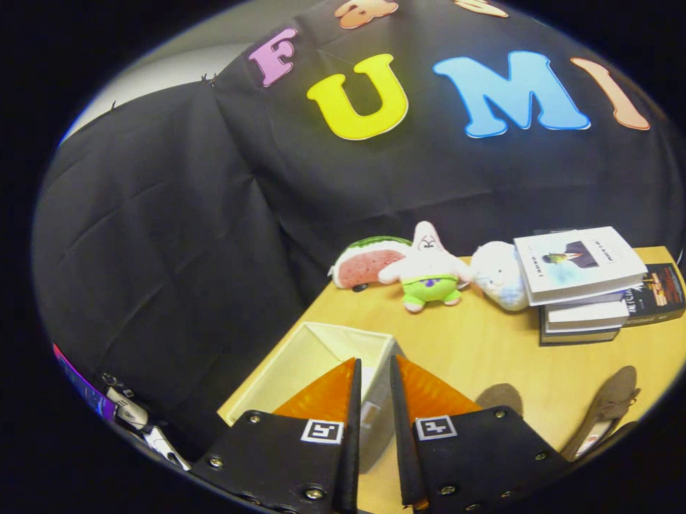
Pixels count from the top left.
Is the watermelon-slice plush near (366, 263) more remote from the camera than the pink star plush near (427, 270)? yes
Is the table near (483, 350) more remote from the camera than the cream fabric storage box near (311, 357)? no
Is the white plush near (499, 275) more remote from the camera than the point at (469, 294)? no
